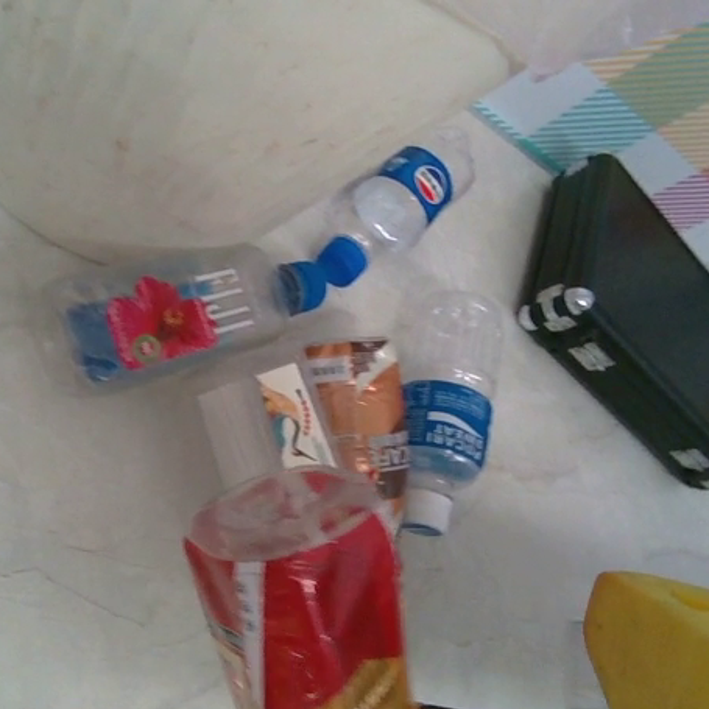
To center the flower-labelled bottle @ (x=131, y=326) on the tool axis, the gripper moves 2.5 inches left and 1.1 inches down.
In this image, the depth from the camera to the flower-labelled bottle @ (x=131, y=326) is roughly 10.9 inches.
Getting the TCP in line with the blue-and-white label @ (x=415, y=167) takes 3.8 inches right and 0.7 inches up.
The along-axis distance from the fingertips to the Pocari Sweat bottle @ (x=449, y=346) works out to 11.7 inches.
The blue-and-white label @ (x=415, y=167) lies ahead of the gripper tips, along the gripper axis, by 14.6 inches.
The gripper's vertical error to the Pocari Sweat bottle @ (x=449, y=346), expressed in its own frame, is 3.3 inches down.
